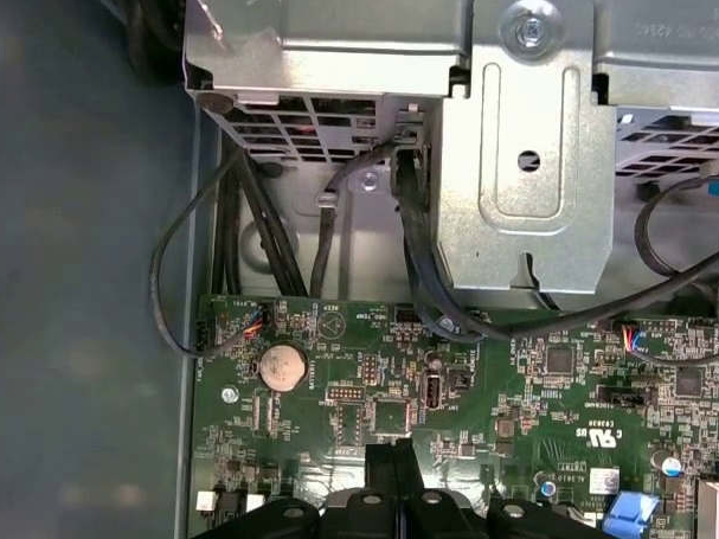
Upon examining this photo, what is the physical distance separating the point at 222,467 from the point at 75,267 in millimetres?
122

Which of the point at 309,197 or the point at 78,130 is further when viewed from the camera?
the point at 309,197

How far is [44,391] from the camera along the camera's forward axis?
11.8 centimetres

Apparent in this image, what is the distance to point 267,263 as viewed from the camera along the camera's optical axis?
0.227m

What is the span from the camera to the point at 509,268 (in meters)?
0.128

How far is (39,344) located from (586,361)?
0.204m

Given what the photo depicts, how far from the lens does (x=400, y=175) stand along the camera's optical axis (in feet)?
0.486

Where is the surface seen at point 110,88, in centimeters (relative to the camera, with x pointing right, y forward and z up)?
(-7.5, 14.1, 5.5)

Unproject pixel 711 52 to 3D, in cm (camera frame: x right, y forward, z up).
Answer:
(9.8, 12.8, 6.0)

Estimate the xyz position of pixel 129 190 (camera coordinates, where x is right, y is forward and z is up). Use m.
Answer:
(-0.076, 0.155, 0.026)

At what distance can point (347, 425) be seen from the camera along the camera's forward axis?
209 millimetres

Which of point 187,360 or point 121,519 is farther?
point 187,360

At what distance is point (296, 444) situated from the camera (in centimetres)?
20.9

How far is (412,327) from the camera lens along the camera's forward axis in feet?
0.687

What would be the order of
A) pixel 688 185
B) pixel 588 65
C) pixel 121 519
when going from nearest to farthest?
1. pixel 588 65
2. pixel 121 519
3. pixel 688 185

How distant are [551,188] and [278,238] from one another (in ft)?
0.427

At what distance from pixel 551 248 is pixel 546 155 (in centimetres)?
2.5

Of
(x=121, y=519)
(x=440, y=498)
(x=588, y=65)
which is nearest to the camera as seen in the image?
(x=440, y=498)

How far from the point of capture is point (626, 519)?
202mm

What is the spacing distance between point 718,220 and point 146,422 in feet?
0.880

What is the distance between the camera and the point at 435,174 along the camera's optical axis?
136 millimetres

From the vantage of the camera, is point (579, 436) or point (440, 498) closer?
point (440, 498)

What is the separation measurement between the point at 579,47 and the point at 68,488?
0.186m
